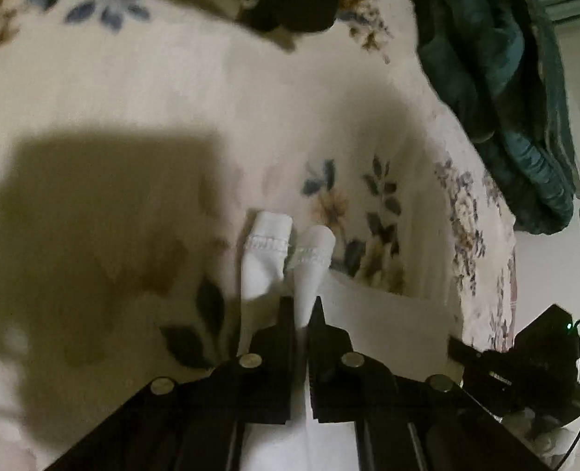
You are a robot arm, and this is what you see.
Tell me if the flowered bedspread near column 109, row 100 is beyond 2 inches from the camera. Yes
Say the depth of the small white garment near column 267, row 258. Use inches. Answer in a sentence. In camera coordinates, the small white garment near column 267, row 258 has a depth of 5.2 inches.
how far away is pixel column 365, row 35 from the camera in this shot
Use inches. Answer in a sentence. Measured from the camera, pixel column 365, row 35 is 9.2 inches away.
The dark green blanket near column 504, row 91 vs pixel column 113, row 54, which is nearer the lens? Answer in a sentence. Measured from the camera, the closer of the dark green blanket near column 504, row 91 and pixel column 113, row 54 is pixel column 113, row 54.
